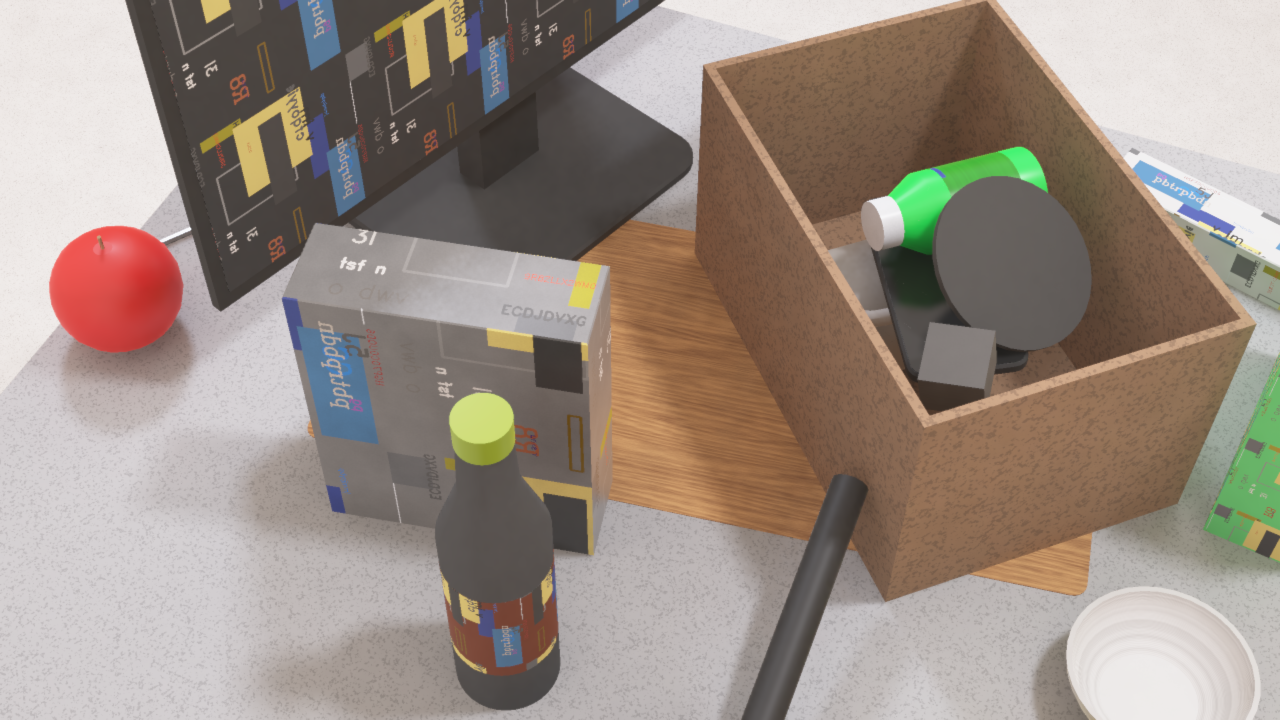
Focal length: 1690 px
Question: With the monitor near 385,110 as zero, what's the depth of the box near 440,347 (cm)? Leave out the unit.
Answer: -16

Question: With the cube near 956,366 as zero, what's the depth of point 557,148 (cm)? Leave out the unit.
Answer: 31

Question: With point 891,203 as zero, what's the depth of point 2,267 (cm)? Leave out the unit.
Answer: 124

